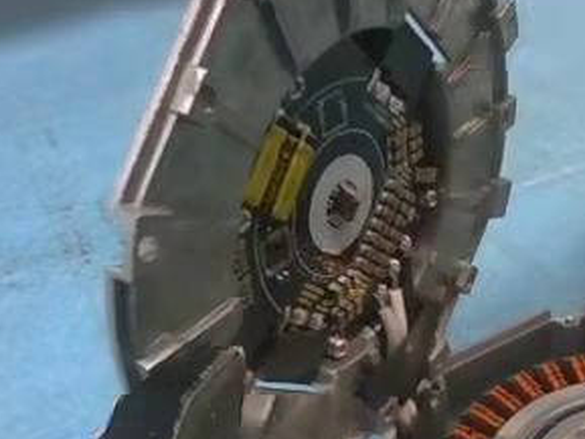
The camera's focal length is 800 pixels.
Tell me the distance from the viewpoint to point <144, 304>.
9.4 cm
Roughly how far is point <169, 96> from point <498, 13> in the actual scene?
6.6 cm
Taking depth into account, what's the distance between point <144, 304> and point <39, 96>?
29.3 cm
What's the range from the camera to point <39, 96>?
36.5 cm
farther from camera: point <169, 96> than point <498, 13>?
No
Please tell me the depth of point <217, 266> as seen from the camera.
10.6 cm
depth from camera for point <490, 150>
14.5 cm
